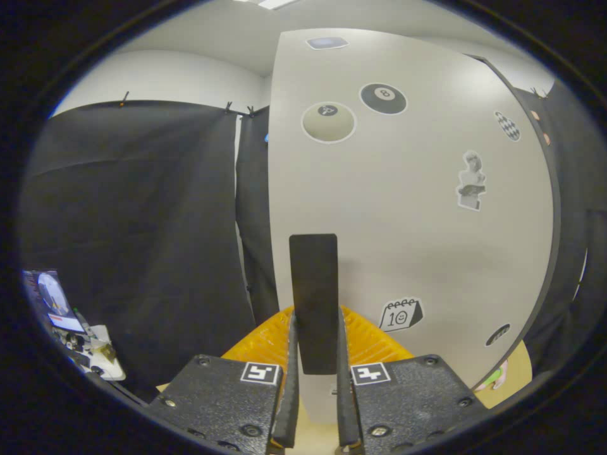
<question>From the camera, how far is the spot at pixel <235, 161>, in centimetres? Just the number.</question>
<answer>110.6</answer>
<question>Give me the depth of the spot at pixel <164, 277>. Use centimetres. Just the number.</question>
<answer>74.2</answer>
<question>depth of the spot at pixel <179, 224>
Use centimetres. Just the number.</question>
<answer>81.5</answer>
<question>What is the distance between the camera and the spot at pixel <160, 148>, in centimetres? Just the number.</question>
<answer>70.2</answer>
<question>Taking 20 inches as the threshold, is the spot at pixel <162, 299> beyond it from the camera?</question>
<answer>yes</answer>
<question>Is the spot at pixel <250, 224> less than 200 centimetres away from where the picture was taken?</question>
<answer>yes</answer>
